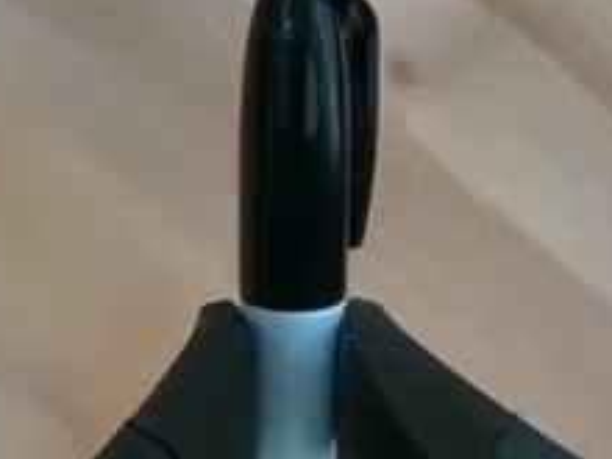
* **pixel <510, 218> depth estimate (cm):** 20.8
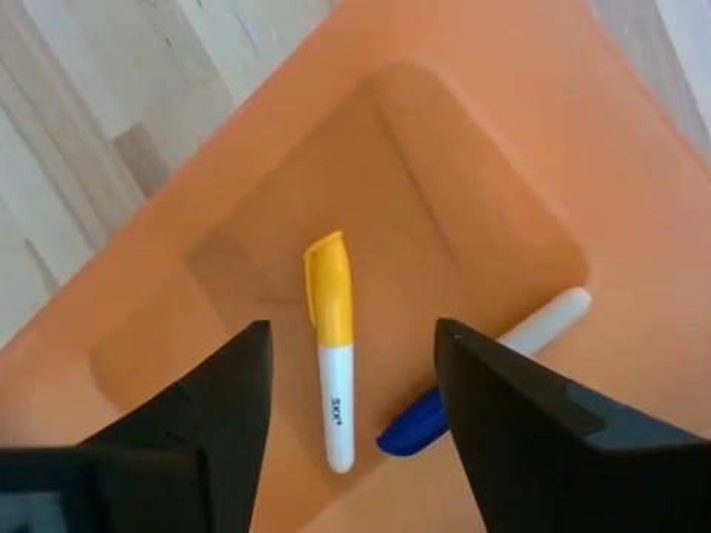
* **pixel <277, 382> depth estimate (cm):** 17.8
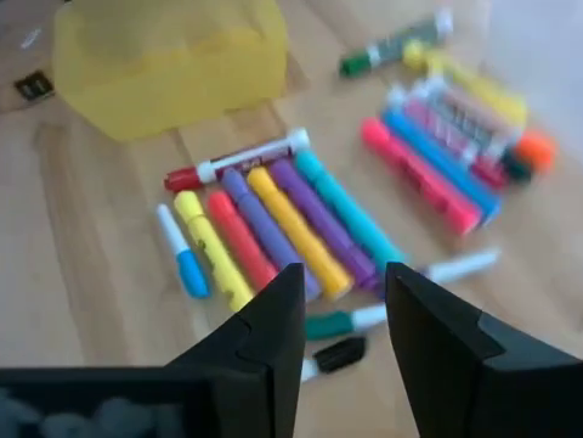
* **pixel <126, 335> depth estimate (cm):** 27.7
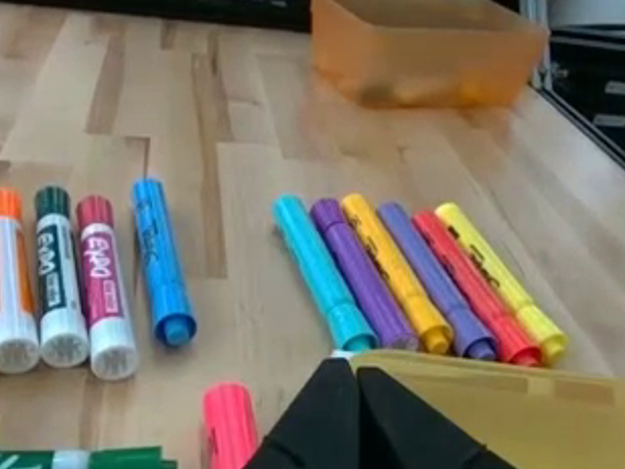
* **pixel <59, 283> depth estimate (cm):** 28.2
